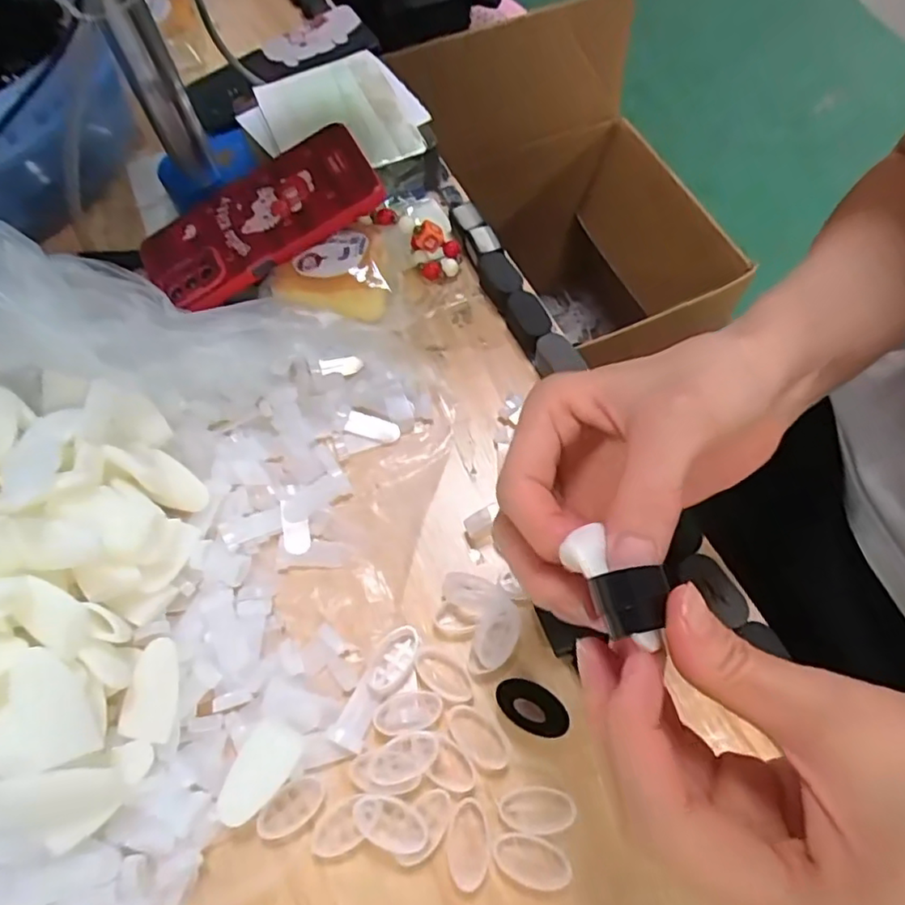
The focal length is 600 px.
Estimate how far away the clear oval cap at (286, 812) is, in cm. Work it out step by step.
Edges: (261, 839), (320, 780)
True size ≈ 3.7 cm
Size in the image = √((320 - 261)² + (839 - 780)²) = 83 px
Distance = focal length · true size / size in the image = 600 · 3.7 / 83 = 26.7 cm
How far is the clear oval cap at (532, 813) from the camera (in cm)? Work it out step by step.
Edges: (498, 810), (576, 810)
True size ≈ 3.4 cm
Size in the image = 576 - 498 = 78 px
Distance = focal length · true size / size in the image = 600 · 3.4 / 78 = 26.2 cm
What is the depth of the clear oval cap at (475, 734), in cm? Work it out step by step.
Edges: (451, 708), (506, 766)
True size ≈ 3.7 cm
Size in the image = √((506 - 451)² + (766 - 708)²) = 80 px
Distance = focal length · true size / size in the image = 600 · 3.7 / 80 = 27.8 cm
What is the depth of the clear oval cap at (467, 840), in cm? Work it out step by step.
Edges: (463, 799), (471, 893)
True size ≈ 4.1 cm
Size in the image = √((471 - 463)² + (893 - 799)²) = 94 px
Distance = focal length · true size / size in the image = 600 · 4.1 / 94 = 26.2 cm
